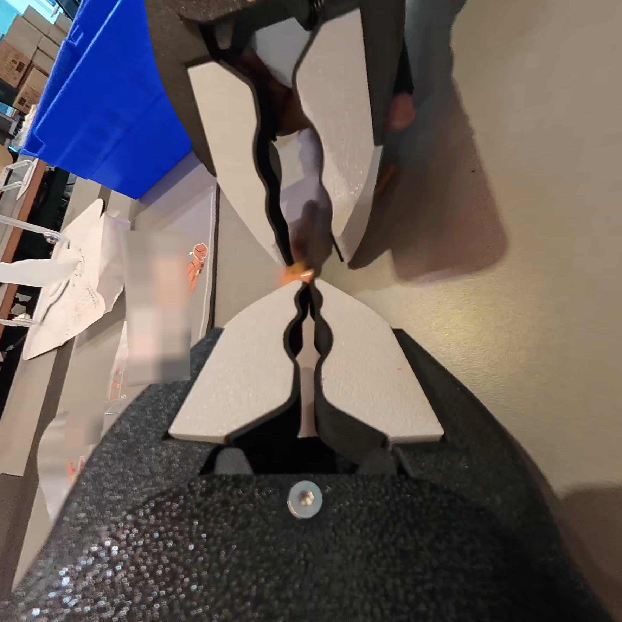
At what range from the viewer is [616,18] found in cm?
11.6

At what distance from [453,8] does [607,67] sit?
0.100 m

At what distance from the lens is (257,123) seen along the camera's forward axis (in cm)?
11.7

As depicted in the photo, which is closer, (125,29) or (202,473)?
(202,473)

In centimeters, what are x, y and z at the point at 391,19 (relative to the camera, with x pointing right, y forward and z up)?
(2.6, 9.2, 9.6)

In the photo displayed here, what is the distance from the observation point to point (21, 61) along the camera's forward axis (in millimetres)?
1737

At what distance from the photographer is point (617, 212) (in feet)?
0.331

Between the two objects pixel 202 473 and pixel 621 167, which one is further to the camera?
pixel 621 167

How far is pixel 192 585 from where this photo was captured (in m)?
0.040

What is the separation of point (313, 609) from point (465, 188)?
6.05 inches

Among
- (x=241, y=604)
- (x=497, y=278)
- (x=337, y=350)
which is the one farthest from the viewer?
(x=497, y=278)

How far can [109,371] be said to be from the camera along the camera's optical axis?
26.9 centimetres

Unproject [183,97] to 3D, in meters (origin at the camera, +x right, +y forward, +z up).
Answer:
(-0.055, 0.119, 0.091)

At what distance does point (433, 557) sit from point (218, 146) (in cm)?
15.1

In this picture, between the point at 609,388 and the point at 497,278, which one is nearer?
the point at 609,388

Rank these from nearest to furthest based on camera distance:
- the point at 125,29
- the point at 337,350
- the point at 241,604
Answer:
the point at 241,604, the point at 337,350, the point at 125,29

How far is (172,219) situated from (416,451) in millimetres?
299

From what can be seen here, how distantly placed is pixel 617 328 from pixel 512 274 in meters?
0.035

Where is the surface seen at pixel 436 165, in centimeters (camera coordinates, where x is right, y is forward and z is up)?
(6.4, 14.4, 7.5)

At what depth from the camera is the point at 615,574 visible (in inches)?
3.20

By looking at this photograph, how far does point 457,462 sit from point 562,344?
0.241ft

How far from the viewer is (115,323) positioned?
0.954ft

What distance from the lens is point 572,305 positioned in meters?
0.101
